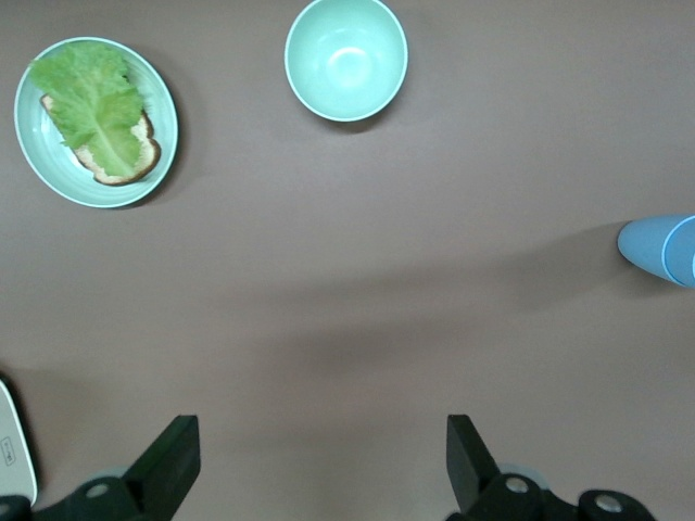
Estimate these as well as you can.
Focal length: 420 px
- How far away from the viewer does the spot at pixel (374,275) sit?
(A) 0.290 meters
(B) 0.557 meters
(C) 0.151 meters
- B
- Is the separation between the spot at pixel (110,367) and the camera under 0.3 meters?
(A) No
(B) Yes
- A
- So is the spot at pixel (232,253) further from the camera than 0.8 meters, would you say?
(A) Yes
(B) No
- B
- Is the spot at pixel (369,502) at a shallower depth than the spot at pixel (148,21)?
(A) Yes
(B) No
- B
